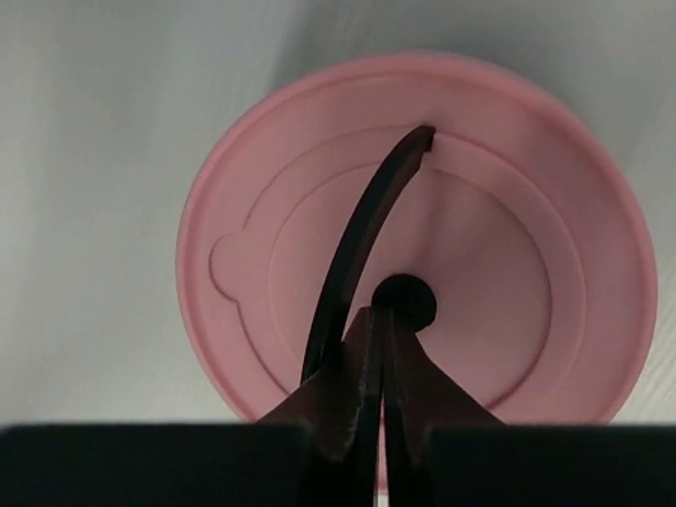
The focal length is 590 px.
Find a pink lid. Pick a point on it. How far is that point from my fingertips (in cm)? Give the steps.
Where the fingertips would meet: at (381, 319), depth ≈ 14.9 cm
Pink lid: at (518, 220), depth ≈ 13.8 cm
Forward = object depth - fingertip depth = 13.8 - 14.9 = -1.1 cm
Right of the fingertips ≈ 3.2 cm
Down from the fingertips ≈ -2.5 cm
Distance = √(forward² + right² + down²) = √((-1.1)² + 3.2² + (-2.5)²) = 4.2 cm
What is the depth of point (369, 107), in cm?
13.4
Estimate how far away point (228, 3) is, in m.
0.20
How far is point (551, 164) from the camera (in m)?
0.13
